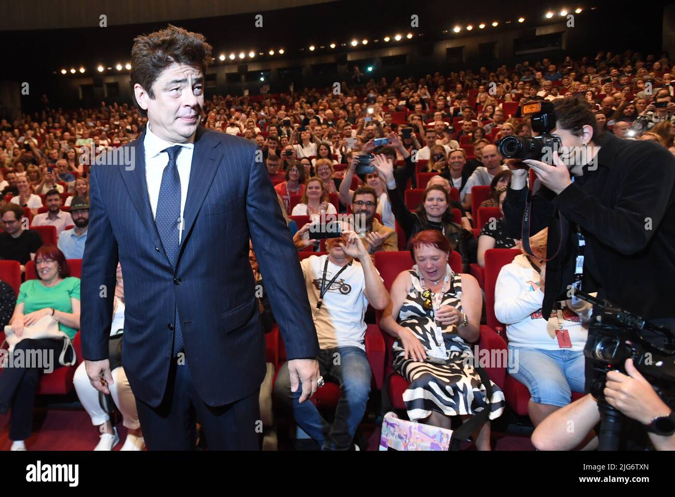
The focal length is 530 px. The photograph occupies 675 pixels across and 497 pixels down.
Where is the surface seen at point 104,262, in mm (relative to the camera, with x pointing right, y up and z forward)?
(-531, -31, 1194)

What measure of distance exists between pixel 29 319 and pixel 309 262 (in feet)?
4.30

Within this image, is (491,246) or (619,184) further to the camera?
(491,246)

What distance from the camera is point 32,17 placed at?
10656 millimetres

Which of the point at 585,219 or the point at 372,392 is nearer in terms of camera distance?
the point at 585,219

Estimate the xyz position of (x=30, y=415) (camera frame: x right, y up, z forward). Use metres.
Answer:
(-1.32, -0.72, 2.26)

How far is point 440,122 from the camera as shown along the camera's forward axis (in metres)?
6.20

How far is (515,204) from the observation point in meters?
1.58

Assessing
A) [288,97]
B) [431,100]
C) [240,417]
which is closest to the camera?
[240,417]

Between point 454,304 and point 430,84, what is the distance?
9.80 m

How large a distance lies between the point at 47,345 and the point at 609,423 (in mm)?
2266

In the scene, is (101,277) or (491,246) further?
(491,246)

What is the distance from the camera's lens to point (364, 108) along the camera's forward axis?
8625 millimetres

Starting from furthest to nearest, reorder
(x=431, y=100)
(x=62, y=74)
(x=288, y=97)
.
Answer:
1. (x=62, y=74)
2. (x=288, y=97)
3. (x=431, y=100)

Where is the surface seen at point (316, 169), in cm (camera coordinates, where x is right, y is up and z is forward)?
(-17, 66, 437)

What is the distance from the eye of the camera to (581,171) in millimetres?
1374

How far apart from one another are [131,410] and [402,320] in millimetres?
1193

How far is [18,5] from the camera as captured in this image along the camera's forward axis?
1059 cm

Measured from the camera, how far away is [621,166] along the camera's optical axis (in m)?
1.30

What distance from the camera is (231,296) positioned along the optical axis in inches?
44.5

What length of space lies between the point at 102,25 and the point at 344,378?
935 cm

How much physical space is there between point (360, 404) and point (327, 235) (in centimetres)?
70

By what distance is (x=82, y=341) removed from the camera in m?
1.21
